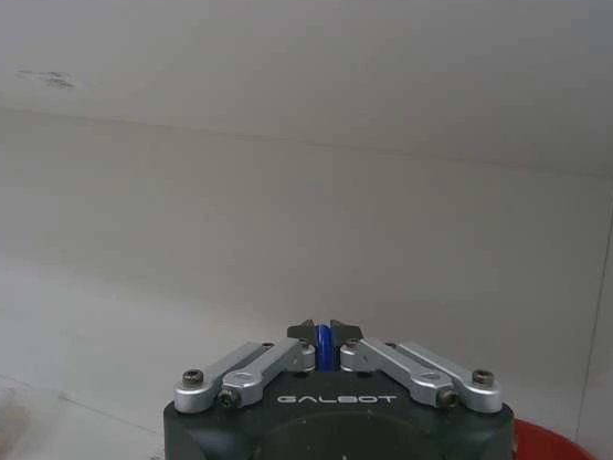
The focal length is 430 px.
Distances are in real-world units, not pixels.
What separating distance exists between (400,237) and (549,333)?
0.473ft

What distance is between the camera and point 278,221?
1.418 ft

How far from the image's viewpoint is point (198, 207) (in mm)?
460

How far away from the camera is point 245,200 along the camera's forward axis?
443 mm

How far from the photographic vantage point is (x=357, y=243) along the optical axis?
16.02 inches

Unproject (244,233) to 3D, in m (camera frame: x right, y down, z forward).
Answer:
(-0.063, 0.004, 0.443)

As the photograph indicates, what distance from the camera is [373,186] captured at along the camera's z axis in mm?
401

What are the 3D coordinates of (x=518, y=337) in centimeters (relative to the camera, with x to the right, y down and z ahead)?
(17.8, 9.0, 36.2)

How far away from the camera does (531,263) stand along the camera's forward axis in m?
0.36

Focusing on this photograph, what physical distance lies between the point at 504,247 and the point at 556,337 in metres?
0.08

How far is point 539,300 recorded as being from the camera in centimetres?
35.7

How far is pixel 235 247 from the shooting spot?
44.6cm

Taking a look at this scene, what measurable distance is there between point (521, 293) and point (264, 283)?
23.4cm

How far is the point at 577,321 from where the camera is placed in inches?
13.73

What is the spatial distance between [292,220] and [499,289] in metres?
0.20

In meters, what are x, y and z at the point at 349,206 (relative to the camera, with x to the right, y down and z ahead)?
(0.040, -0.022, 0.409)
